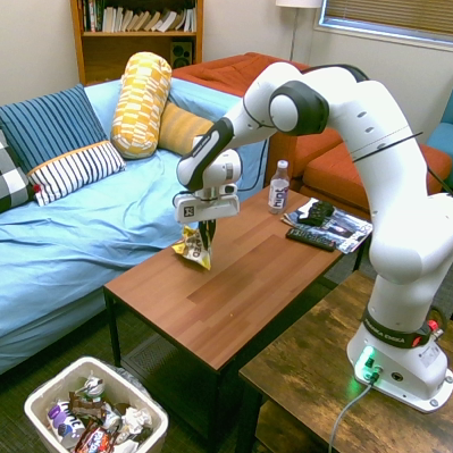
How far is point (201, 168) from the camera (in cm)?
111.1
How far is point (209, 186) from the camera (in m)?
1.18
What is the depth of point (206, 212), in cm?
133.6
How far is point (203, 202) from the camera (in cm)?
132.2
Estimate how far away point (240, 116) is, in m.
1.01
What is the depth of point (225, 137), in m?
1.03
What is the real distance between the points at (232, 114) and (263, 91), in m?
0.10
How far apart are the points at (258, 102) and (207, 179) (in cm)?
26.0
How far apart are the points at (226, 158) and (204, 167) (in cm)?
10.2
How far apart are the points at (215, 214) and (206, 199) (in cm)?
6.3
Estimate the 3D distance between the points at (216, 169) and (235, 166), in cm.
6.0
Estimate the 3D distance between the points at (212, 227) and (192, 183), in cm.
25.5
